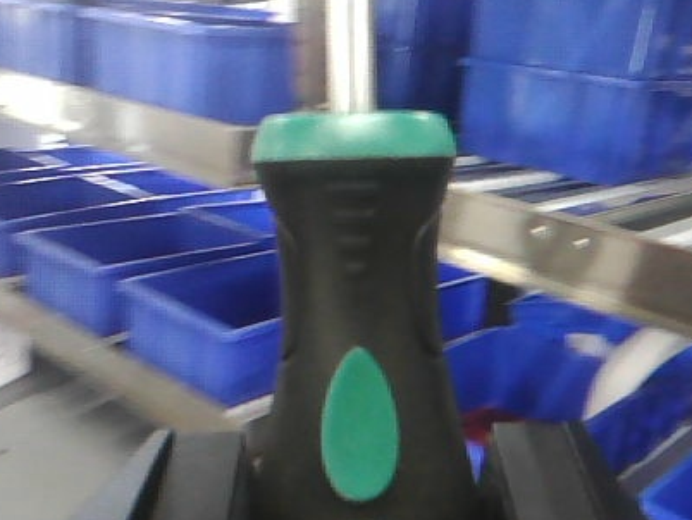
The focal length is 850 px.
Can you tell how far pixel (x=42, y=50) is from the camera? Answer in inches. 65.9 in
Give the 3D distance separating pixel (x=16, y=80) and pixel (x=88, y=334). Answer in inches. 21.6 in
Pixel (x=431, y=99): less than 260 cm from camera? yes
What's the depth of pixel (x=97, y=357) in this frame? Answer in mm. 1820 mm
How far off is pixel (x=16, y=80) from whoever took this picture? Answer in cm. 172.0 cm
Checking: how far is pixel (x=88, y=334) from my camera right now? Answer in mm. 1862 mm
